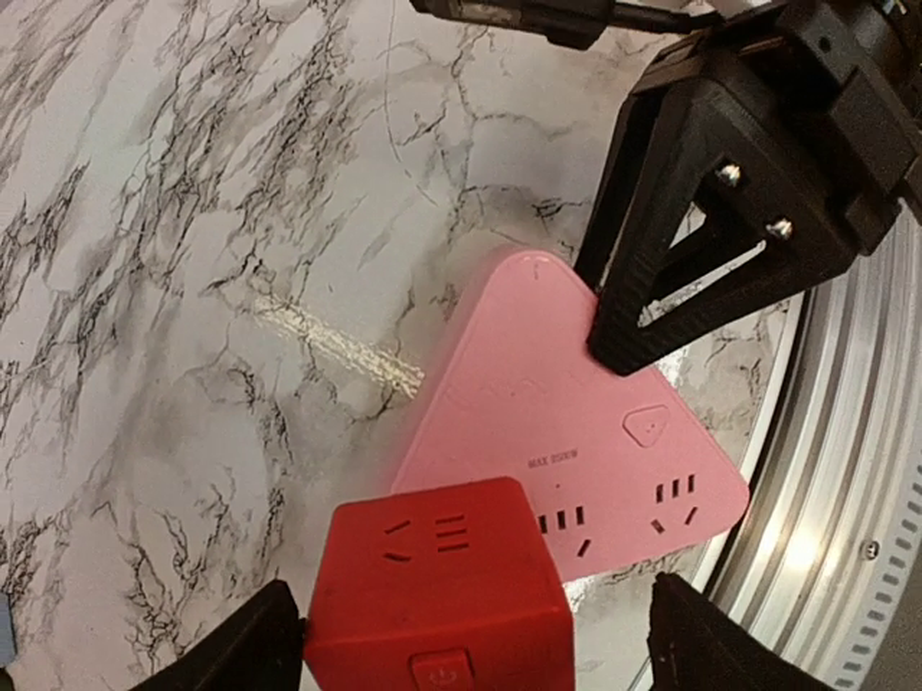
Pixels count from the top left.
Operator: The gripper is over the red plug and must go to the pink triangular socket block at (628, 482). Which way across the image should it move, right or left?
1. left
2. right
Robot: 2.
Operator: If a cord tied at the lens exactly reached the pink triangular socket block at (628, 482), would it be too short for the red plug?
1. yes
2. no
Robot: 2.
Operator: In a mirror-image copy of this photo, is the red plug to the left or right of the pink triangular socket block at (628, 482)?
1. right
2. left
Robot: 1.
